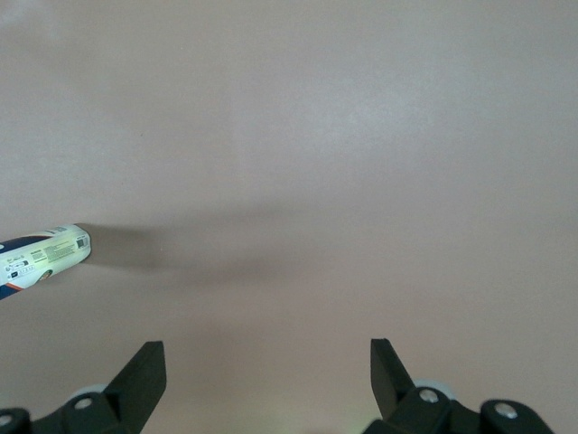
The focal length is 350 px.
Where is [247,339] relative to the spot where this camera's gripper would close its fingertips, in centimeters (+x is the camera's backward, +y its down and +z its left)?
(-49.5, 16.9, 7.1)

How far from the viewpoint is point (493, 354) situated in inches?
25.52

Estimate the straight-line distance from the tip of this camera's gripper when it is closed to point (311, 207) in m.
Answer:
0.455

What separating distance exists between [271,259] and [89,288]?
1.143 ft

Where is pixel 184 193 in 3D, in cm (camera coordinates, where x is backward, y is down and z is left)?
(-61.3, -4.3, 18.7)

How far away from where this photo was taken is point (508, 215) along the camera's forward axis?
0.600m

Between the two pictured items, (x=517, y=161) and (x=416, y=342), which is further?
(x=416, y=342)

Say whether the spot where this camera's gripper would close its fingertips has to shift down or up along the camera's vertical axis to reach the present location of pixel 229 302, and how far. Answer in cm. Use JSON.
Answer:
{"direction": "down", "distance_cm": 9.6}

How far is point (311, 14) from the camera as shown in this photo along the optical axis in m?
0.554

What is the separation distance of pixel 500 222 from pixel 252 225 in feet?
1.420

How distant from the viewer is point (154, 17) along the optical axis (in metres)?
0.562

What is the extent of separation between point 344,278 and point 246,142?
296mm

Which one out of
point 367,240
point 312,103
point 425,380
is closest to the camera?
point 312,103

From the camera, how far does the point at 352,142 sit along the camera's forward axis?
0.588 meters

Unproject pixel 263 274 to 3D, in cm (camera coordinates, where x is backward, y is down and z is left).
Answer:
(-63.5, 10.2, 5.0)

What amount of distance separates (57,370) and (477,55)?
0.955 meters

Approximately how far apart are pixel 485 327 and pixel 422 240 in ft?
0.686

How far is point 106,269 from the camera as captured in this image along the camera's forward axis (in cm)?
64.3

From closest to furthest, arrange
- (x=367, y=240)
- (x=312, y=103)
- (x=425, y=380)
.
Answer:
1. (x=312, y=103)
2. (x=367, y=240)
3. (x=425, y=380)

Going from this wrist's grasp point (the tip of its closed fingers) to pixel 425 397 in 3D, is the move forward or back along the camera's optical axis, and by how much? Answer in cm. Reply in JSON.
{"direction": "back", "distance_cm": 6.1}

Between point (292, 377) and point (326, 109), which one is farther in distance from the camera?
point (292, 377)

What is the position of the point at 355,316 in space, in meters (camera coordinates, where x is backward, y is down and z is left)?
(-0.643, 0.180, -0.118)

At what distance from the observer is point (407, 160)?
0.590 m

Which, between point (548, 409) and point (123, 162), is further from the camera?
point (548, 409)

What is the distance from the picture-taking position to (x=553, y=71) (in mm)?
556

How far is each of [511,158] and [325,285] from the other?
0.383 m

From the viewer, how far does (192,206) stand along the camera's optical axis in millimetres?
616
